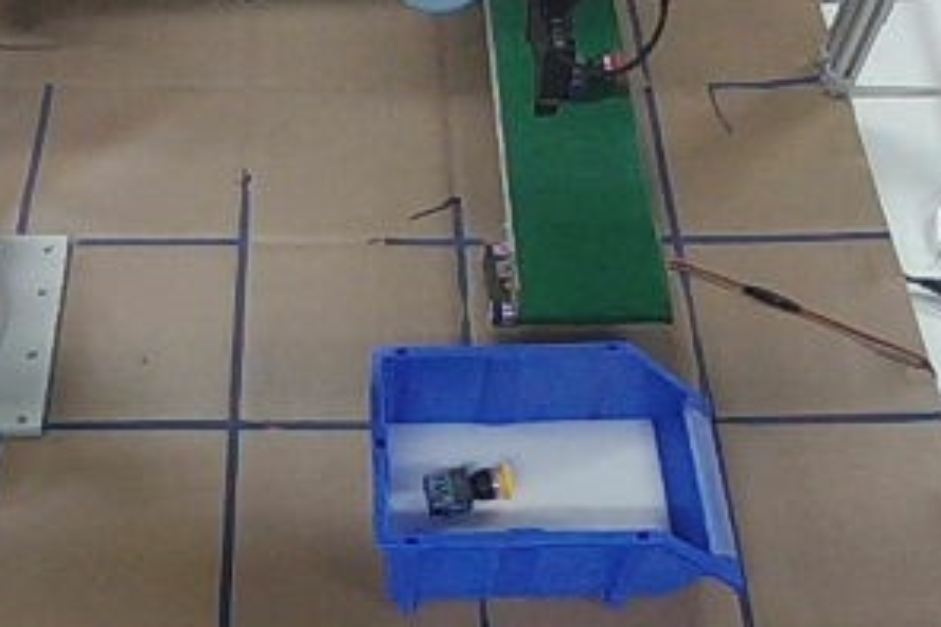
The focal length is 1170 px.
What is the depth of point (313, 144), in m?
1.368
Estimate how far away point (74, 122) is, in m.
1.391
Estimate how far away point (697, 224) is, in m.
1.304
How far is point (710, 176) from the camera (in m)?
1.341
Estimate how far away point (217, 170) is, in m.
1.350
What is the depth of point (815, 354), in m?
1.214
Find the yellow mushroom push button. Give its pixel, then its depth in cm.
(449, 491), 107.9 cm
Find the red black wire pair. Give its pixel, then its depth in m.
(764, 297), 1.249 m
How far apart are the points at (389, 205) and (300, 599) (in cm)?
48.9
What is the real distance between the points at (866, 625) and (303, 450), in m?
0.548
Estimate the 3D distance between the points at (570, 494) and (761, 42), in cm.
71.9
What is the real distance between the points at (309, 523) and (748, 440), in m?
0.443
